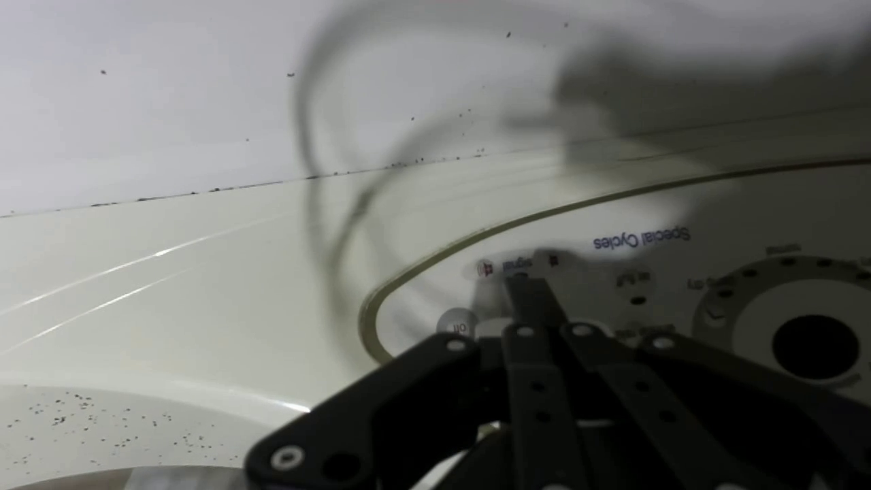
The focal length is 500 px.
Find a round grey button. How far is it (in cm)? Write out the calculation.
Location: (458, 320)
Edge pixels: (439, 318), (477, 324)
Apparent size = sqrt((477 - 439)^2 + (324 - 318)^2) = 38 px
Real size: about 1.6 cm
Depth = focal length * real size / apparent size = 500 * 1.6 / 38 = 21.1 cm
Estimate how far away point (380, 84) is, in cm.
20.2
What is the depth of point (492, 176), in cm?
22.8
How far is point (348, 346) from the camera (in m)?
0.204
